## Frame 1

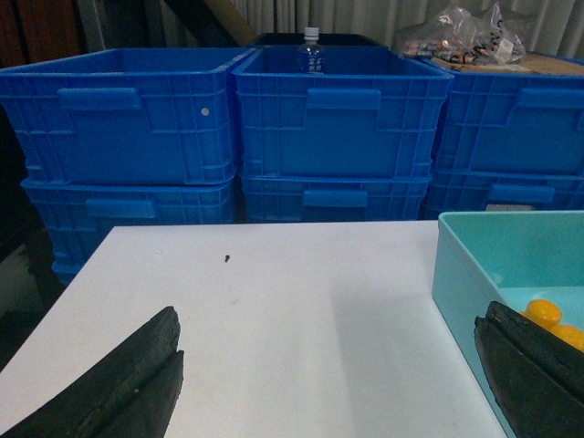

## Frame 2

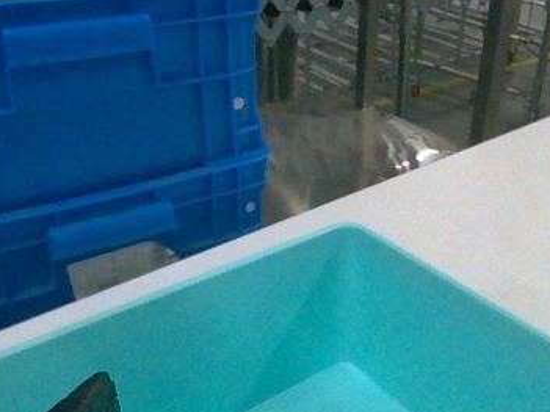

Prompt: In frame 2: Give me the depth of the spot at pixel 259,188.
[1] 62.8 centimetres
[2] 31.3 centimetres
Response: [1]

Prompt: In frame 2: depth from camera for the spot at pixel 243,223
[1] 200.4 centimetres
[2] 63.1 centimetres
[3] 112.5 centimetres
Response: [2]

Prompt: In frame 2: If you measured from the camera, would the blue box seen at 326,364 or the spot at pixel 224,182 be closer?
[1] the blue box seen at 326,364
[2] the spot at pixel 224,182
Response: [1]

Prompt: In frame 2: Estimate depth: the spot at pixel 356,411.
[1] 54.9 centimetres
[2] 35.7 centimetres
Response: [2]

